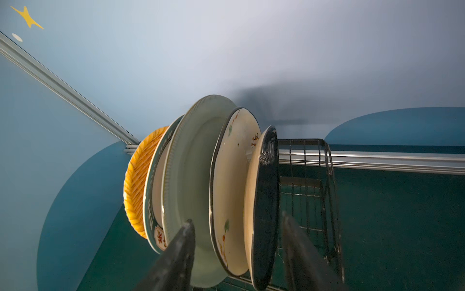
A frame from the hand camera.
I want to know the distance between the gripper fingertips and the cream flower plate seen at 231,189. Measure in cm. Just the number. 11.0
